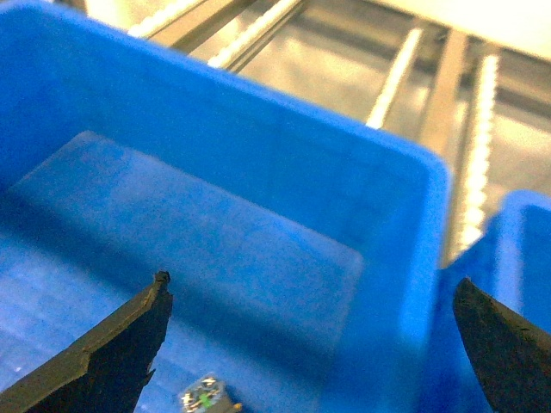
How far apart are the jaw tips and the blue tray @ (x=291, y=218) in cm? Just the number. 29.4
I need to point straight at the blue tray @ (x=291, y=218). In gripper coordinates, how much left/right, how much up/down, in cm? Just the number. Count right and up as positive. -0.3, -12.9
